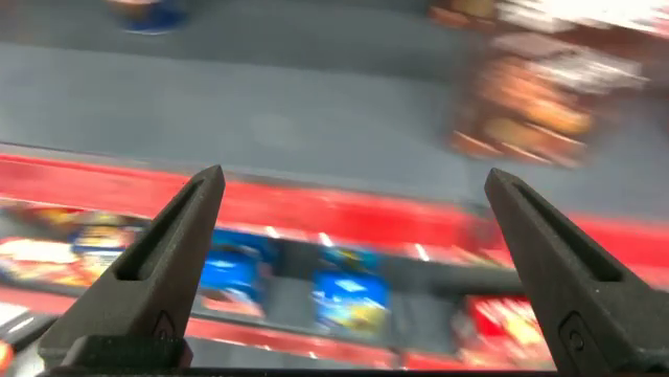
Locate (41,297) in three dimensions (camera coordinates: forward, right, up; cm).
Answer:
(54.2, -46.6, -17.5)

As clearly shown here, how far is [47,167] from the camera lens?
0.836 ft

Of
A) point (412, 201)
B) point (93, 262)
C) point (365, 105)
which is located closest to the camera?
point (412, 201)

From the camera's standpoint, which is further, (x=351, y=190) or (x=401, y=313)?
(x=401, y=313)

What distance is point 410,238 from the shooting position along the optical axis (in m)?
0.234

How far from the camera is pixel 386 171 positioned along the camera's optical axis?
242 millimetres

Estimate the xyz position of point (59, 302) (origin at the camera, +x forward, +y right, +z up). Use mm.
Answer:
(541, -436, -181)

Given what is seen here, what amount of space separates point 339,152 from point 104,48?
273mm

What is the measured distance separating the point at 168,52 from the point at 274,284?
1.200 ft

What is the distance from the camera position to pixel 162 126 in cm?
27.2

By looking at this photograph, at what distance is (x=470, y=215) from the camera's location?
222mm

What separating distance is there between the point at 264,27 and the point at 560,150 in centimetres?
30.8

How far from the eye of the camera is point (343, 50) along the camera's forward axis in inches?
13.66

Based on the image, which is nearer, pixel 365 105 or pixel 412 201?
pixel 412 201

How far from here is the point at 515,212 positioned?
0.104 metres

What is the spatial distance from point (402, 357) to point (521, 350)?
0.159m

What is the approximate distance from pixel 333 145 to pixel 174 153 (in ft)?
0.391

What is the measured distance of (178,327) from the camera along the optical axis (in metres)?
0.084

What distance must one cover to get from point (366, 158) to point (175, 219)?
6.80 inches

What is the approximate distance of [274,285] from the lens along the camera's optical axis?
1.806 ft

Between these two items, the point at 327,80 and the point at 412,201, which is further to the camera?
the point at 327,80

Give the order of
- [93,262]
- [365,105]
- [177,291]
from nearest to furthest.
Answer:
1. [177,291]
2. [365,105]
3. [93,262]

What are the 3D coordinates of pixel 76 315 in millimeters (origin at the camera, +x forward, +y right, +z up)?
(66, -50, -25)
